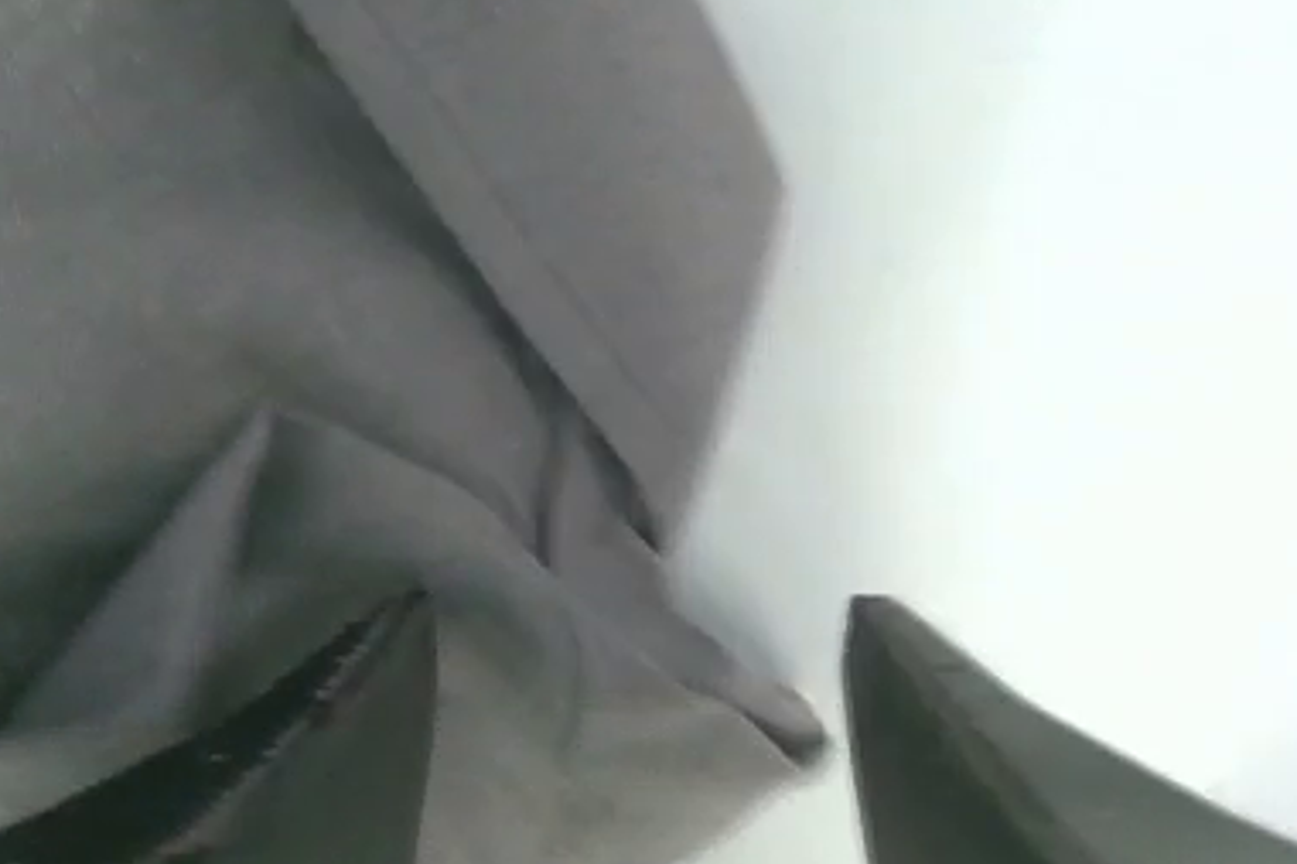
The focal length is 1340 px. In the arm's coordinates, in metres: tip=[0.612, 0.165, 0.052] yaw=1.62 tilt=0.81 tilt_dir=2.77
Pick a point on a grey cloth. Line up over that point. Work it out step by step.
Grey cloth: pixel (158, 186)
Going straight down, the gripper lands at: (589, 572)
Gap right in the picture ≈ -0.046 m
Gap up in the picture ≈ 0.045 m
Picture right, in the arm's axes = (cos(yaw), sin(yaw)) = (cos(1.62), sin(1.62)) = (-0.049, 0.999)
Picture up, in the arm's axes = (-sin(yaw), cos(yaw)) = (-0.999, -0.049)
Move = gap right × picture right + gap up × picture up = -0.046 × (-0.049, 0.999) + 0.045 × (-0.999, -0.049) = (-0.043, -0.048) m
New position = tip + move = (0.612, 0.165) + (-0.043, -0.048) = (0.569, 0.117) m
Distance to move = √((-0.043)² + (-0.048)²) = 0.064 m
Already lined up (within 0.02 m)? 0.064 ≥ 0.02, so no
